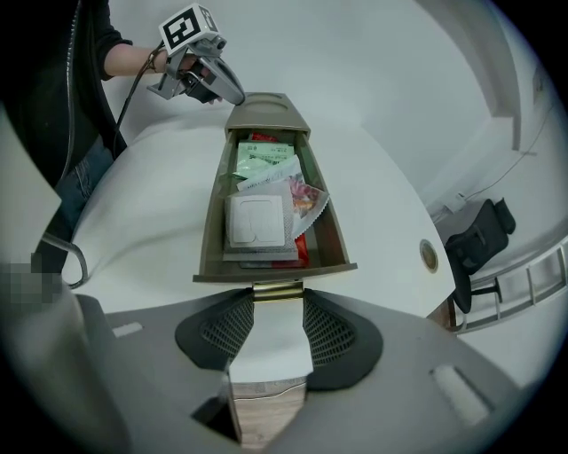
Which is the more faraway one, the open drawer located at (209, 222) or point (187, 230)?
Comparing how far the open drawer located at (209, 222) and point (187, 230) are from the camera, the farther is point (187, 230).
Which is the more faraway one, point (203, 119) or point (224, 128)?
Comparing how far point (203, 119) and point (224, 128) are from the camera, the farther is point (203, 119).
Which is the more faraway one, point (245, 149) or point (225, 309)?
Comparing how far point (245, 149) and point (225, 309) are from the camera, the farther is point (245, 149).
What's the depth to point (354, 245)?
From where the picture was taken, point (354, 245) is about 17.0 centimeters away.
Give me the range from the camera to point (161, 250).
From where the picture was taken, point (161, 250) is about 13.0 centimeters away.
